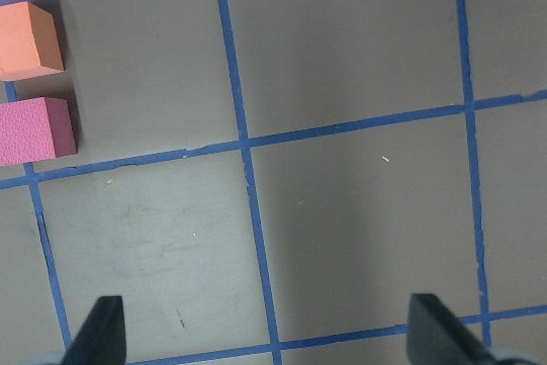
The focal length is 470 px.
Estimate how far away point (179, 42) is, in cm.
50.1
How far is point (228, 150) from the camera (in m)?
0.519
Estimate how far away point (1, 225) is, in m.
0.540
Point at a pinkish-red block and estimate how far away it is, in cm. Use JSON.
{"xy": [31, 130], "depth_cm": 45.9}
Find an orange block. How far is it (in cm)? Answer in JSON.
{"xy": [13, 36], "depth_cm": 44.5}
